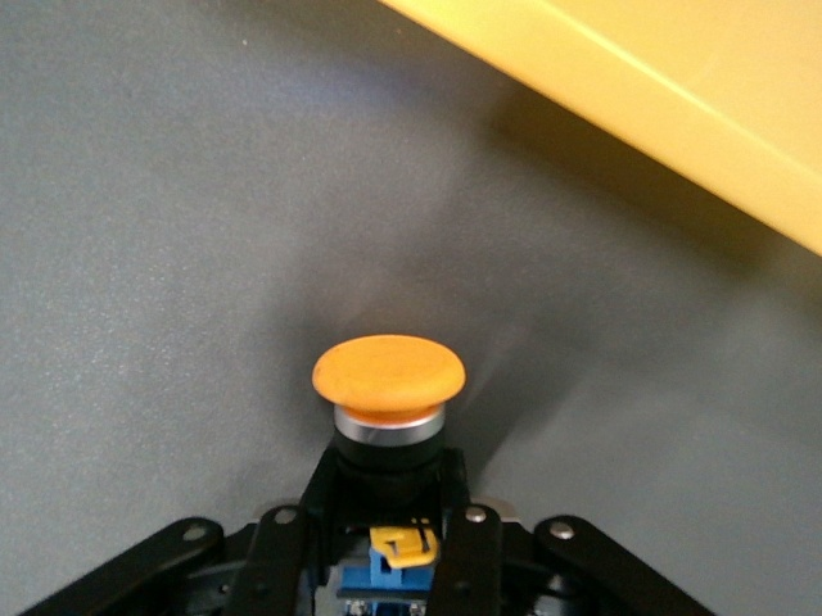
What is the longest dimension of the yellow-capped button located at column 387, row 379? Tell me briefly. Somewhere around 3.9 cm.
